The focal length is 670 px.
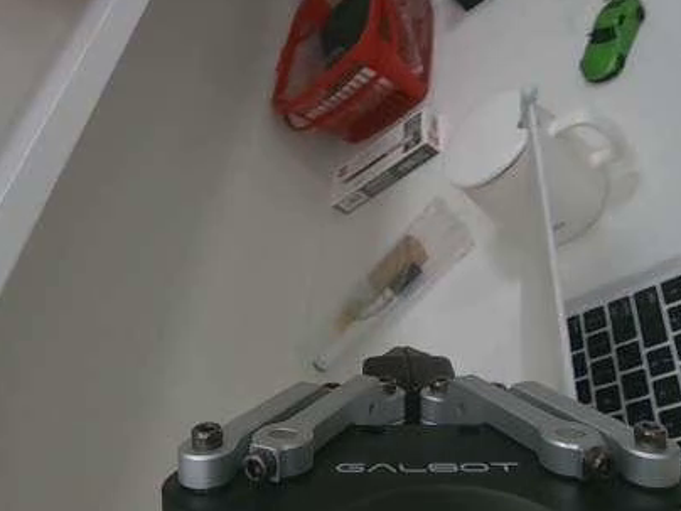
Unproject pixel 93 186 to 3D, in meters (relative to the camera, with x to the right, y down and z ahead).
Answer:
(-0.223, -0.063, 0.609)

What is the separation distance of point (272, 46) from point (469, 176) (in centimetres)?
47.9

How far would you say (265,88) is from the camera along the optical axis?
818mm

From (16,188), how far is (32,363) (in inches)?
10.23

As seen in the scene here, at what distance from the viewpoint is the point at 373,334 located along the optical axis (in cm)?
62.6

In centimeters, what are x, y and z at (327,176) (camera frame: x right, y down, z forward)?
(-1.5, -10.0, 83.0)

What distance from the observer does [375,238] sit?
0.702 m

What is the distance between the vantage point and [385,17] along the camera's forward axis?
708mm

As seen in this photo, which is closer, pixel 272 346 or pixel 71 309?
pixel 71 309

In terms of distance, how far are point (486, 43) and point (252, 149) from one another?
11.43 inches

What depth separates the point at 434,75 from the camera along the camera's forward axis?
76.4 centimetres

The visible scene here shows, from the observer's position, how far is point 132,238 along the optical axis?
61.8 cm

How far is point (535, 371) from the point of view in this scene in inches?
18.07

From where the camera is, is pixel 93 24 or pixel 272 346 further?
pixel 272 346

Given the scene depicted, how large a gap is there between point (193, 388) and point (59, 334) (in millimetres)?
126

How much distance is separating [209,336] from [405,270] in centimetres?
19.5

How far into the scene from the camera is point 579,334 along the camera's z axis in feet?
1.457

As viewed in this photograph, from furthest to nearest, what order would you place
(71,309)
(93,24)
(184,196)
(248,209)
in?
(248,209) > (184,196) > (71,309) > (93,24)

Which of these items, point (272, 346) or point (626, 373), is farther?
point (272, 346)

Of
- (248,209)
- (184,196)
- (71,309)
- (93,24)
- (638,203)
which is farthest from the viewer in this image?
(248,209)

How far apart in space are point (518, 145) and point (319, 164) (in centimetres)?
41.4

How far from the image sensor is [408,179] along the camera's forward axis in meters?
0.705

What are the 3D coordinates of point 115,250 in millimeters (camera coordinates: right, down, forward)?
(-200, -5, 603)
